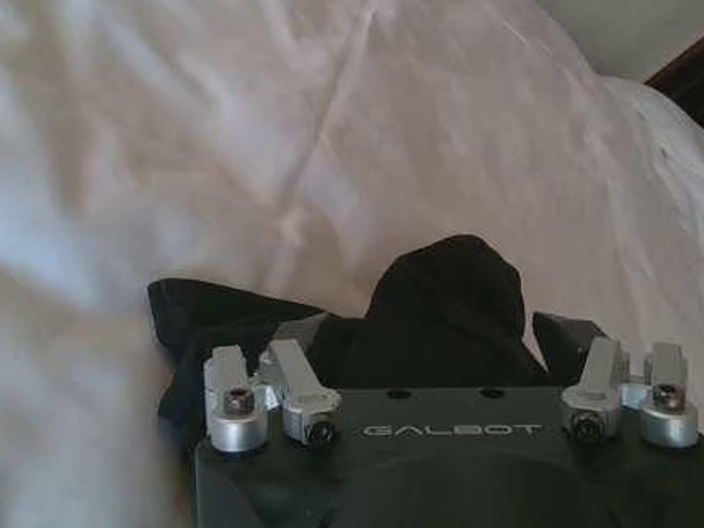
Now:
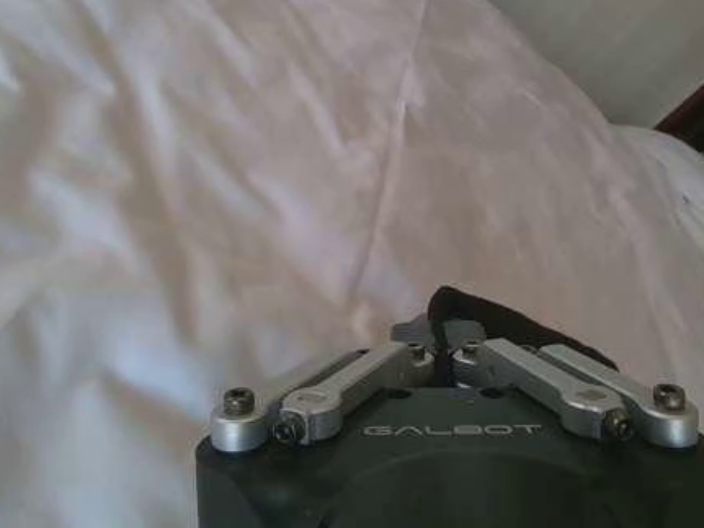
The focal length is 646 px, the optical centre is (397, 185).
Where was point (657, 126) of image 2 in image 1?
[642, 86]
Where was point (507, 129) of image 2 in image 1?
[483, 57]
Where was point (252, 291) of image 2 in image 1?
[163, 175]
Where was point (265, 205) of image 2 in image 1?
[193, 89]
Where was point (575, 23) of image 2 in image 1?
out of view
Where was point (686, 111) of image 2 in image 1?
[673, 73]
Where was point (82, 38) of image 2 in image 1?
out of view
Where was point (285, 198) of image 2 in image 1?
[218, 85]
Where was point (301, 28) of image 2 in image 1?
out of view
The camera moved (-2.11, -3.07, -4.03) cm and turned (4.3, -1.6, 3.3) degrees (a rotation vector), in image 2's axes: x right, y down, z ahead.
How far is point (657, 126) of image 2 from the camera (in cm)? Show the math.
Match in image 1: (642, 86)
Lens distortion: small
Corrected for the turn = (642, 86) rotated by (-4.3, 1.6, -3.3) degrees = (656, 120)
Disparity in y = 120 − 126 = -6 px, too small to triangulate
Depth ≈ 359.1 cm
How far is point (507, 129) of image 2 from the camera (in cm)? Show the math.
Match in image 1: (483, 57)
Lens distortion: small
Corrected for the turn = (483, 57) rotated by (-4.3, 1.6, -3.3) degrees = (494, 101)
Disparity in y = 101 − 129 = -28 px
Pixels from centre = 101 − 185 = -84 px
Depth = (focal length × move down − pixels from centre × move ahead) / disparity = (646 × (-3.07) − (-84) × (-4.03)) / (-28) = (-1983.22 − 338.52) / (-28) = -2321.74 / (-28) = 82.9 cm
